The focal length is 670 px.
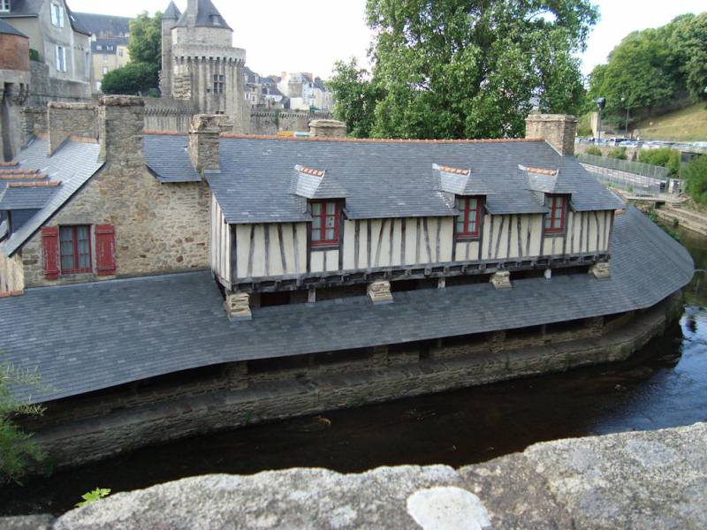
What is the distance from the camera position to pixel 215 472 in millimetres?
11406

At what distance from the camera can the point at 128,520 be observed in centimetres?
242

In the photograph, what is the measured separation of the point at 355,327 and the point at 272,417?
8.36 ft

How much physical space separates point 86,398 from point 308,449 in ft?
13.5

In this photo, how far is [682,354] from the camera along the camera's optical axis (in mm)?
18156

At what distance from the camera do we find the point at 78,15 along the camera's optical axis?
3012 inches

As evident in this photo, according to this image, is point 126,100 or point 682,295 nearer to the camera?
point 126,100

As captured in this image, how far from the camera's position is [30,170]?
630 inches

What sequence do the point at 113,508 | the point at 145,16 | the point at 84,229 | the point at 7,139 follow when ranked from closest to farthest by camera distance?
1. the point at 113,508
2. the point at 84,229
3. the point at 7,139
4. the point at 145,16

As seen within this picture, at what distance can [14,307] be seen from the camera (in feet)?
40.2

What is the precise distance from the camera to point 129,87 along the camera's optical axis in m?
57.2

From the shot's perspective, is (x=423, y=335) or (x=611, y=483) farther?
(x=423, y=335)

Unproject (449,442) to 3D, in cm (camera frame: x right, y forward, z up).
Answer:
(188, 1313, -348)

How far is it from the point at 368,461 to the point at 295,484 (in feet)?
33.2

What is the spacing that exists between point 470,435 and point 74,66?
36.2 metres

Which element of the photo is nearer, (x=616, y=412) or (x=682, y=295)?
(x=616, y=412)

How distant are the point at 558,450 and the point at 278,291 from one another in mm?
11708

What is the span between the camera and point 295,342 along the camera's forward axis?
13375 millimetres

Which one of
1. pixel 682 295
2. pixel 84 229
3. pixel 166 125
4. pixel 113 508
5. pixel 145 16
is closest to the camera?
pixel 113 508

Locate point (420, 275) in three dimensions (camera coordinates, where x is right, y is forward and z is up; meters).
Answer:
(1.54, 15.44, -0.23)

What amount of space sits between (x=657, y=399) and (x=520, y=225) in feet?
16.7

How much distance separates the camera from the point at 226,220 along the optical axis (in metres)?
13.0

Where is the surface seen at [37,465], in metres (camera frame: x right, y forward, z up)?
(-5.17, 10.94, -3.28)
